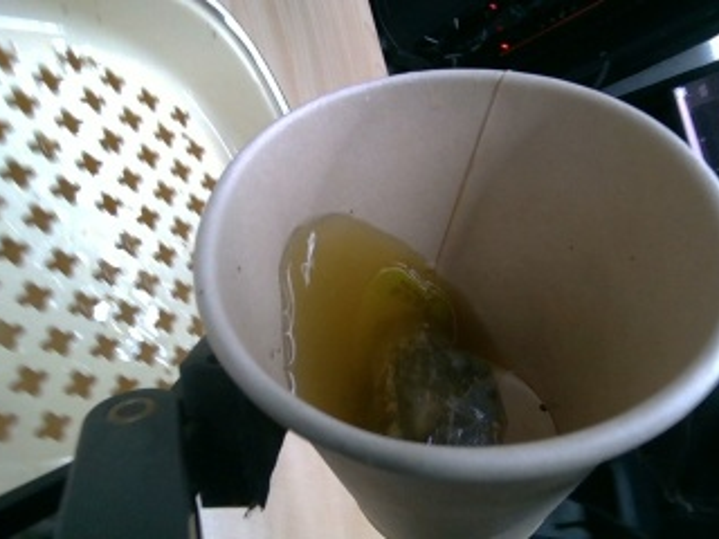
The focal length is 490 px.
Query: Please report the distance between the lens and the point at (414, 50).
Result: 1825mm from the camera.
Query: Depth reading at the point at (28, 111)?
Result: It's roughly 237mm from the lens.
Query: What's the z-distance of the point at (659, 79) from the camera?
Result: About 1466mm.
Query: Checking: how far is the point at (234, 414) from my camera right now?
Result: About 71mm from the camera.
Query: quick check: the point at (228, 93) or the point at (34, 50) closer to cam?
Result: The point at (34, 50), it seems.
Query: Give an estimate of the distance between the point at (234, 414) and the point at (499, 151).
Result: Approximately 66mm.
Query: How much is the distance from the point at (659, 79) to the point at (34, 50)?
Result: They're about 1725mm apart.
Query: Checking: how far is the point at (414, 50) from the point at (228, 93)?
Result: 1682mm or so.
